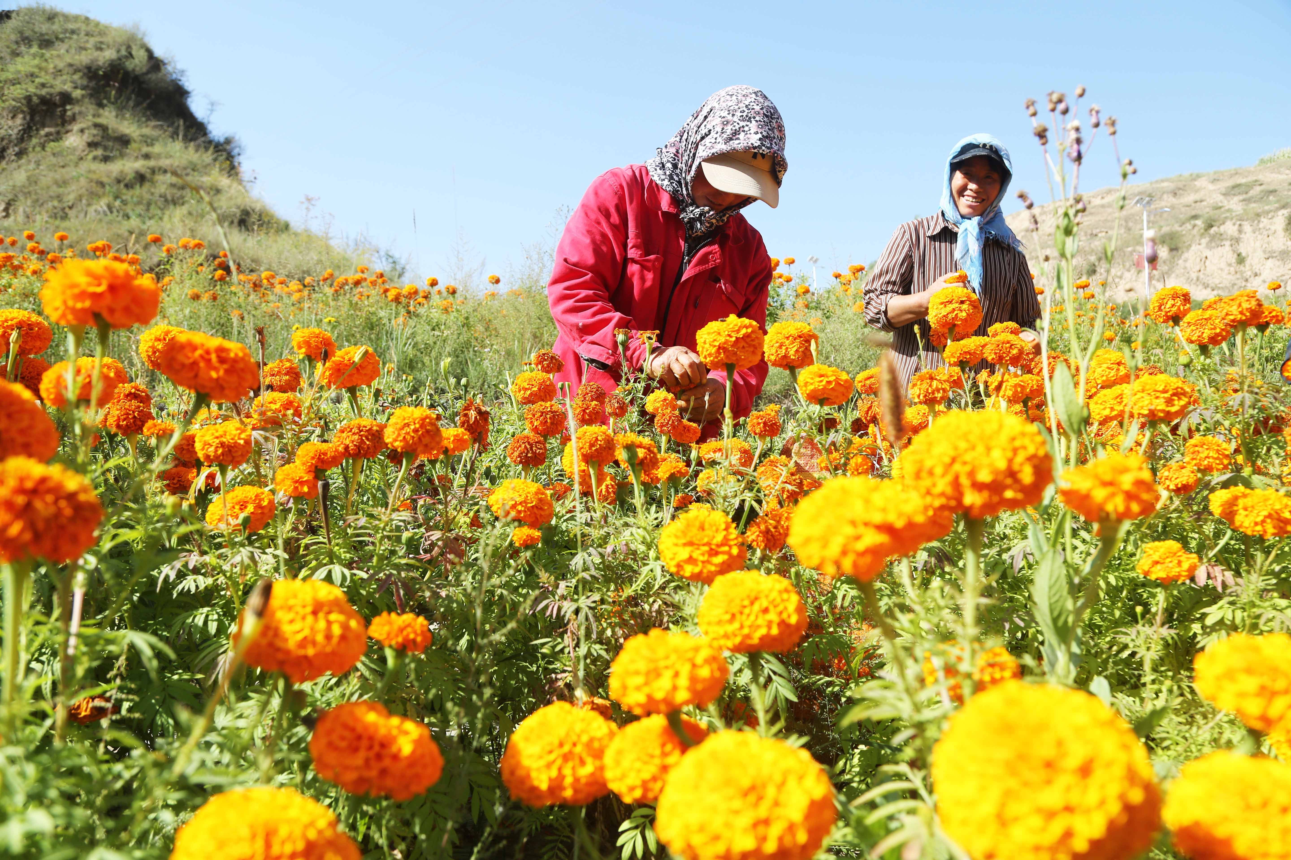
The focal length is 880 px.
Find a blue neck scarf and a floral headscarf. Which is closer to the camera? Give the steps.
Blue neck scarf: pixel (983, 221), depth ~ 215.2 cm
Floral headscarf: pixel (718, 138), depth ~ 179.5 cm
Compare the depths: 179.5 < 215.2
Closer to the camera: floral headscarf
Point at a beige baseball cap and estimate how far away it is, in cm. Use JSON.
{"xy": [744, 175], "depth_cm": 177.8}
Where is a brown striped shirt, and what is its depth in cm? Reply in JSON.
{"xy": [927, 266], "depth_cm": 220.9}
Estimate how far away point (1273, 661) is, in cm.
69.5
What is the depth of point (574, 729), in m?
0.791
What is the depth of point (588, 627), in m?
1.022
